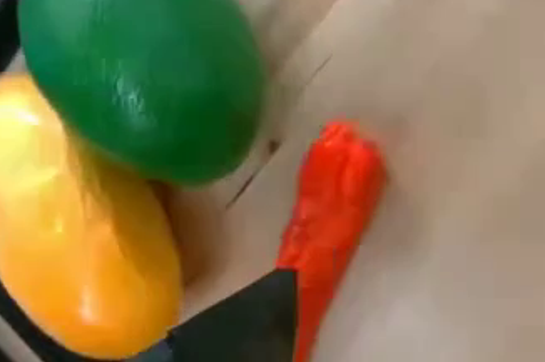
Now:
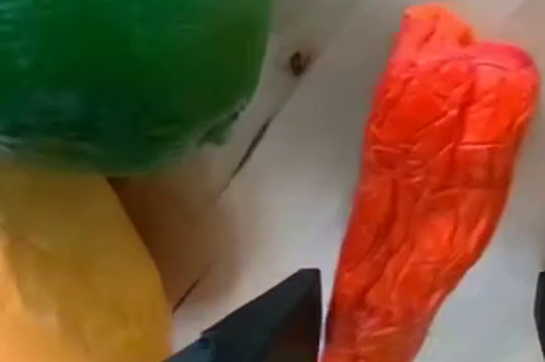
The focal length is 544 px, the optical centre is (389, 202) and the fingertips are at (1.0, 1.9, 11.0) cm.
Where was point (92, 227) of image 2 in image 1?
[154, 222]
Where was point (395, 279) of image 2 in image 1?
[307, 252]
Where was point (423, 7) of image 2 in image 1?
[332, 123]
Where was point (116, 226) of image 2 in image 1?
[164, 224]
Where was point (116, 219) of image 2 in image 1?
[164, 225]
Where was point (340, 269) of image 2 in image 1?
[281, 251]
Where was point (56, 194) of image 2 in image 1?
[140, 201]
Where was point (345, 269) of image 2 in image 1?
[285, 250]
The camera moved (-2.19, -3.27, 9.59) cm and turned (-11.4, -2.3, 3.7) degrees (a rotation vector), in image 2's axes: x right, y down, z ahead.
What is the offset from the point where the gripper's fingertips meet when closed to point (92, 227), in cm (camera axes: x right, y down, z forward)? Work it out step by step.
Same point in image 1: (154, 222)
Lens distortion: small
Without the rotation = (154, 222) rotated by (11.4, 2.3, -3.7) degrees = (176, 128)
Shift in y = 128 - 227 = -99 px
Pixels from centre = 128 - 202 = -74 px
Depth = (focal length × move down - pixels from centre × move ahead) / shift = (544 × (-3.27) - (-74) × 9.59) / (-99) = (-1778.88 - (-709.66)) / (-99) = -1069.22 / (-99) = 10.8 cm
Right of the camera = (x - centre x) × depth / focal length = (92 - 389) × 10.8 / 544 = -5.9 cm
Down from the camera = (y - centre y) × depth / focal length = (227 - 202) × 10.8 / 544 = 0.5 cm
From the fingertips = (right, down, depth) - fingertips = (-5.9, 0.5, 10.8) - (1.0, 1.9, 11.0) = (-6.9, -1.4, -0.2) cm
Is that point where the fingertips would close? no
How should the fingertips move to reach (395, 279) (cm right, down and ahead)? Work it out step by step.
Same point in image 1: (307, 252)
Lens distortion: small
Without the rotation = (307, 252) rotated by (11.4, 2.3, -3.7) degrees = (329, 148)
Shift in y = 148 - 279 = -131 px
Pixels from centre = 148 - 202 = -54 px
Depth = (focal length × move down - pixels from centre × move ahead) / shift = (544 × (-3.27) - (-54) × 9.59) / (-131) = (-1778.88 - (-517.86)) / (-131) = -1261.02 / (-131) = 9.6 cm
Right of the camera = (x - centre x) × depth / focal length = (395 - 389) × 9.6 / 544 = 0.1 cm
Down from the camera = (y - centre y) × depth / focal length = (279 - 202) × 9.6 / 544 = 1.4 cm
From the fingertips = (right, down, depth) - fingertips = (0.1, 1.4, 9.6) - (1.0, 1.9, 11.0) = (-0.9, -0.5, -1.4) cm
Is that point where the fingertips would close? yes
